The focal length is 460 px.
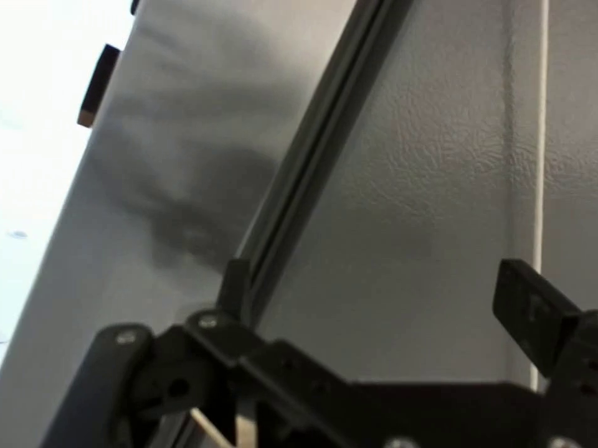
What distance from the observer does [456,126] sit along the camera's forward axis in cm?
18.2

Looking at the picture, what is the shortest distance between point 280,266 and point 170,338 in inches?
2.96

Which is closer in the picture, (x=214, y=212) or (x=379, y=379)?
(x=214, y=212)

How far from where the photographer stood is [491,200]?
191 mm

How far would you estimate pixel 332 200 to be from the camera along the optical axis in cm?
18.1

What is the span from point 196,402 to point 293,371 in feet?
0.130

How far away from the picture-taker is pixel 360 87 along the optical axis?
0.173 metres

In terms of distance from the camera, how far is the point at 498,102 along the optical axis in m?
0.182

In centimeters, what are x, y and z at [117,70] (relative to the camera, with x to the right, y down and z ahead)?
(-6.1, -5.2, 15.3)

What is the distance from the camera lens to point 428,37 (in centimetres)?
17.2

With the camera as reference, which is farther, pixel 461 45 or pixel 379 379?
pixel 379 379

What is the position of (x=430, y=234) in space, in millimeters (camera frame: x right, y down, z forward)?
(54, 5, 190)

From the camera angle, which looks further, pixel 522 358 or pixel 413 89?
pixel 522 358

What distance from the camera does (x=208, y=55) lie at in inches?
6.13

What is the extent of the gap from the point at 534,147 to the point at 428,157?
45 mm

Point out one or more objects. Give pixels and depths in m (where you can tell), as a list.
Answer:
- pale cord (540, 156)
- fridge (381, 187): 0.182 m

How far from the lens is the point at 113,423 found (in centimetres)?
8.1

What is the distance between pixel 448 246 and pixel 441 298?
0.023 metres
